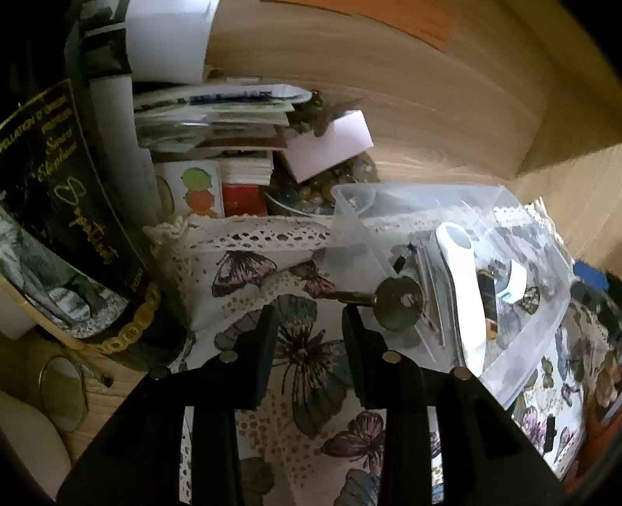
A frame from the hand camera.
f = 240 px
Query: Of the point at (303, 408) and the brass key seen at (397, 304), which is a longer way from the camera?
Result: The point at (303, 408)
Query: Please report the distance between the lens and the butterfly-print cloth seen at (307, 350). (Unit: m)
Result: Roughly 0.142 m
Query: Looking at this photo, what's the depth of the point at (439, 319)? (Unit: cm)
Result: Roughly 16.6 cm
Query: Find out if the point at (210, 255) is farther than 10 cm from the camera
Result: Yes
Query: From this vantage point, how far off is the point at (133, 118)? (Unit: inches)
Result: Roughly 2.6 in
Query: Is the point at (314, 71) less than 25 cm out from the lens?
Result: Yes
